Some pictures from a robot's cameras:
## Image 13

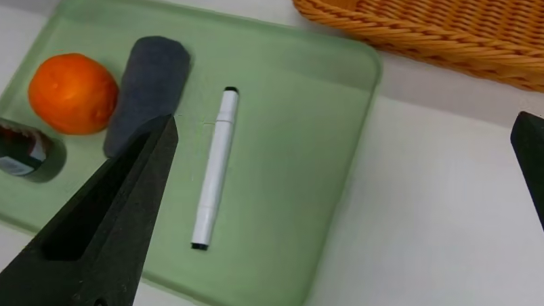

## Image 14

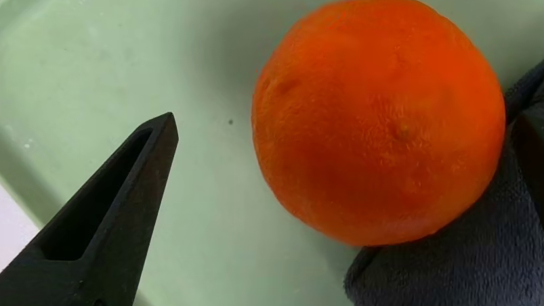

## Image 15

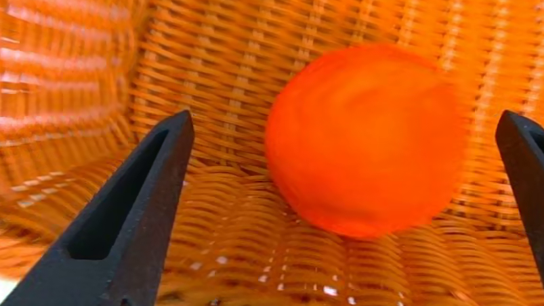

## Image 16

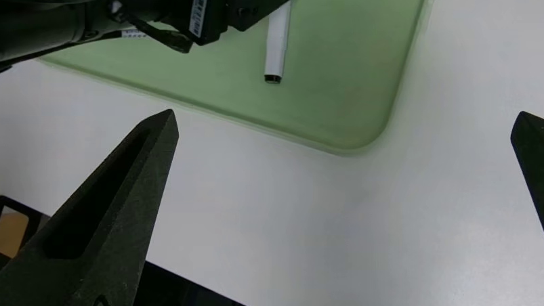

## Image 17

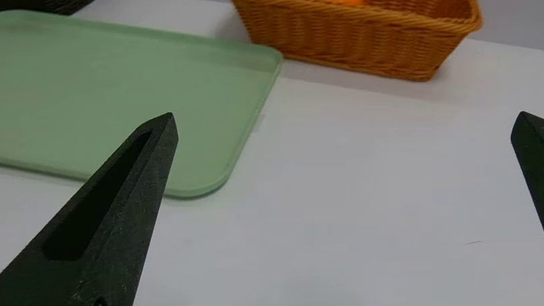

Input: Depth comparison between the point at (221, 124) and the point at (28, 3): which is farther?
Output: The point at (28, 3) sits farther back.
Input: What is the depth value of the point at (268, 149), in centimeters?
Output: Roughly 39.6 centimetres.
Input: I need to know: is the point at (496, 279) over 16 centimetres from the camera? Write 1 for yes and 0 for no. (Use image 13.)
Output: 1
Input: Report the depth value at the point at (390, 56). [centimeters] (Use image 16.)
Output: It's roughly 33.9 centimetres from the lens.
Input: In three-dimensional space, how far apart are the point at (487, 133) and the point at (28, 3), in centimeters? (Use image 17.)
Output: Close to 57.8 centimetres.
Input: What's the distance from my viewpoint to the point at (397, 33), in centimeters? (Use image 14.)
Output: Somewhere near 10.0 centimetres.
